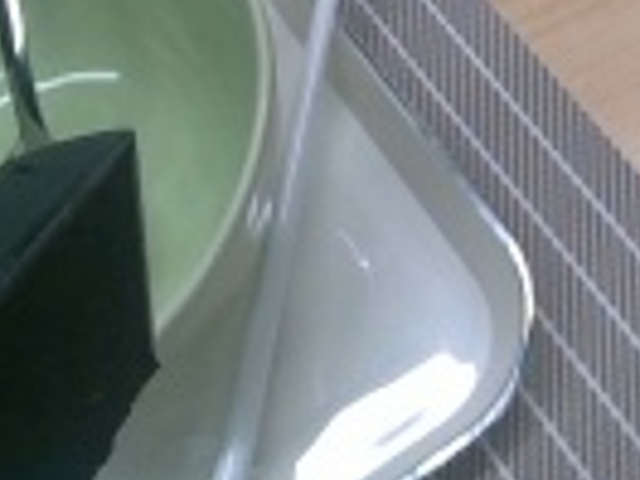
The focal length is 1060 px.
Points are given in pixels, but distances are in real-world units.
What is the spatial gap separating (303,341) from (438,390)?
3.1 cm

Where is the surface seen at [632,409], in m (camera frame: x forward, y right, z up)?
(0.216, 0.065, -0.035)

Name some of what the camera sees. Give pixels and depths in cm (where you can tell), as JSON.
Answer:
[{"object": "white stick", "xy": [298, 128]}, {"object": "small white tray", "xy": [409, 322], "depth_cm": 22.7}]

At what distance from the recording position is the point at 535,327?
225 mm

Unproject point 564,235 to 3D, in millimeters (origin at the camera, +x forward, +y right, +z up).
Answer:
(230, 55, 1)

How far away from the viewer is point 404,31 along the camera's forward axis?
0.831ft

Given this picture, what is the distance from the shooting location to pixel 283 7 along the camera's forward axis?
260mm

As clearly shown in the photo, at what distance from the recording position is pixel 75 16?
0.780 feet

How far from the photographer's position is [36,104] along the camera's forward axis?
225mm

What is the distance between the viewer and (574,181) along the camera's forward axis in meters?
0.233

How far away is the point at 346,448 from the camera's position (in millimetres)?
222

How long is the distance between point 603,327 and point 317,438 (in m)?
0.064

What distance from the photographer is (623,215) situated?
0.750 feet
